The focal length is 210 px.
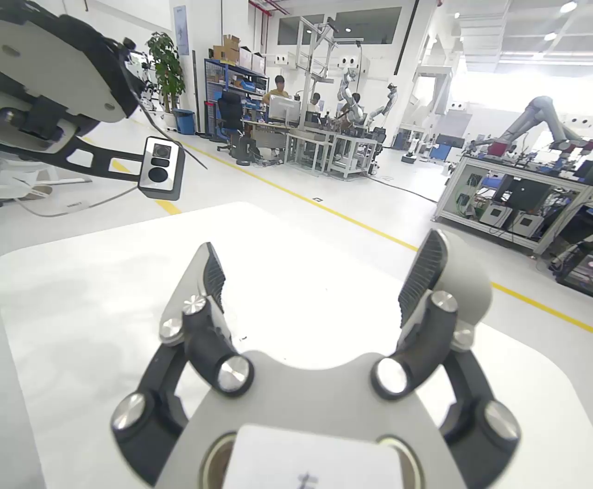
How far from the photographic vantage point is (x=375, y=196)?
356.7 centimetres

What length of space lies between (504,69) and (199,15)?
263.34 inches

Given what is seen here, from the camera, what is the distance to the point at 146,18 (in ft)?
15.514

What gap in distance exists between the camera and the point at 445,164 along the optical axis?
5.952 meters

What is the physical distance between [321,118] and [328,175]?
119.2cm

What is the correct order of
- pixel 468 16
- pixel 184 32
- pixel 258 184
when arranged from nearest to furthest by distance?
pixel 258 184 → pixel 184 32 → pixel 468 16

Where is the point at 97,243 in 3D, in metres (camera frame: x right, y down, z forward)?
(-0.497, 0.035, 0.474)

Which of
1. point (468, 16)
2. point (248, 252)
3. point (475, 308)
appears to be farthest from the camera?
point (468, 16)

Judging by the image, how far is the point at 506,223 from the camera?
2.639m

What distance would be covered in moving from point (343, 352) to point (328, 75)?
5735 mm

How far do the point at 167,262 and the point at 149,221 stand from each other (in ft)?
0.689

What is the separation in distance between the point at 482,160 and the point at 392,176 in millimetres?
2511

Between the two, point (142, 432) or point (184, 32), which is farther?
point (184, 32)

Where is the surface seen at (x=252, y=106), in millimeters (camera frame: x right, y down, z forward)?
(-1294, -2537, 4278)

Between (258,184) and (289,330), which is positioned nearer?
(289,330)

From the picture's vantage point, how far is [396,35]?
16.494 ft

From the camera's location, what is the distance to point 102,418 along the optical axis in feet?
0.775

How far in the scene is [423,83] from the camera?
5.415m

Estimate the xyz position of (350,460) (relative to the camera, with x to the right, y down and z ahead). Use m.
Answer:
(0.008, 0.048, 0.043)

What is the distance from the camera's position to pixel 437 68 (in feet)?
16.992

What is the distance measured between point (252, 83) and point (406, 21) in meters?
3.940

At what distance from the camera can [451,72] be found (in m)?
5.151

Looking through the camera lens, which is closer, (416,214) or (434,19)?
(416,214)
